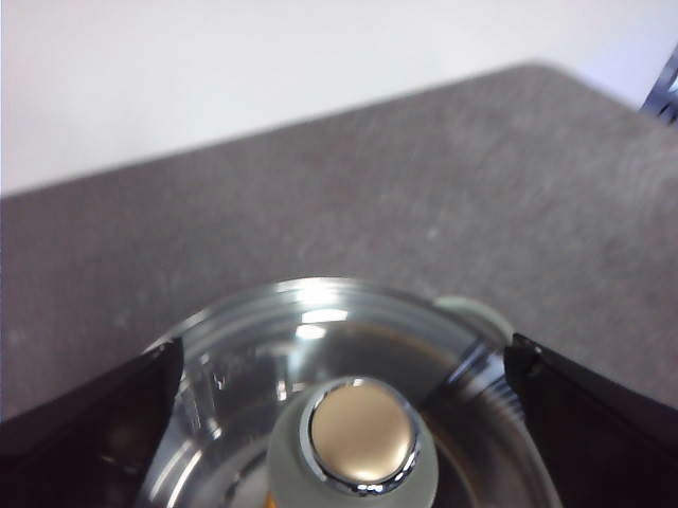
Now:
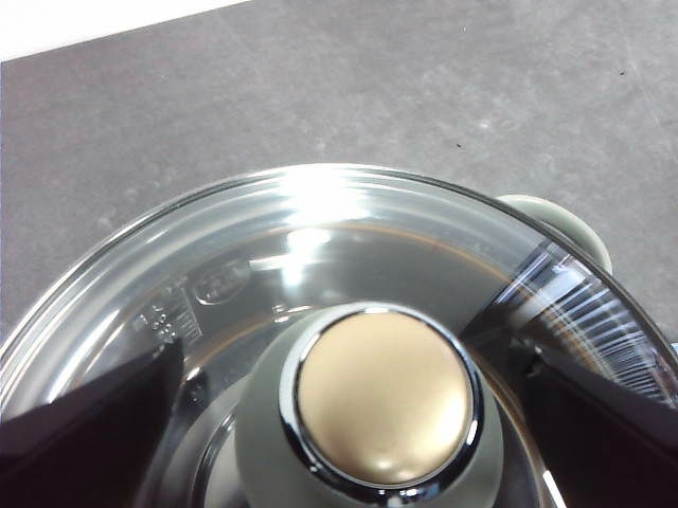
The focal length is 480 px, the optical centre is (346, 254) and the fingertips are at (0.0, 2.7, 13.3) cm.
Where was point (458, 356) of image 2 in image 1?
[406, 412]
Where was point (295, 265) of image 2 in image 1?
[295, 353]
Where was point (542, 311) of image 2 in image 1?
[482, 391]
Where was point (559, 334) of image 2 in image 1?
[495, 409]
